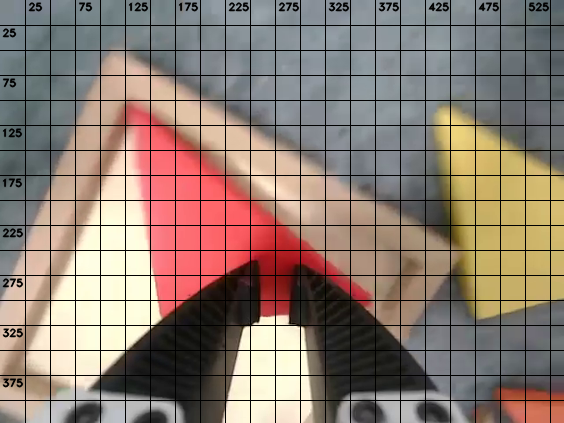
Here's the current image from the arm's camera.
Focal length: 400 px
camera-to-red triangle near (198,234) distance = 12.2cm
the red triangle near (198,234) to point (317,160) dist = 4.3cm
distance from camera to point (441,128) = 11.5cm
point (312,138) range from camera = 12.0cm
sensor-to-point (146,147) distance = 11.3cm
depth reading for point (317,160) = 12.1cm
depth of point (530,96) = 11.7cm
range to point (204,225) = 12.1cm
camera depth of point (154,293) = 13.0cm
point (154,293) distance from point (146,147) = 4.8cm
